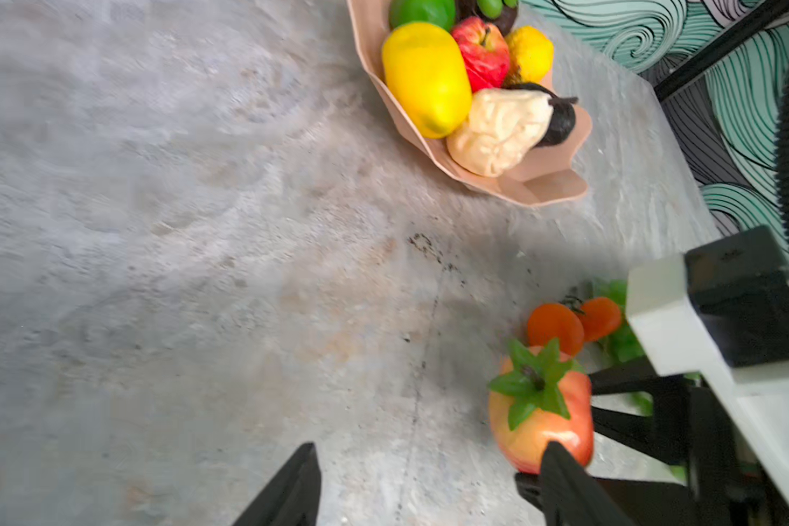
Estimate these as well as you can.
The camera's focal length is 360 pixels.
1. Using top-left origin pixel coordinates, which of the red apple at (478, 36) or the dark fruit at (564, 117) has the minimum vertical coordinate?
The red apple.
2. From the viewpoint of someone looking back toward the camera, is the lemon at (529, 43) on their left or right?
Left.
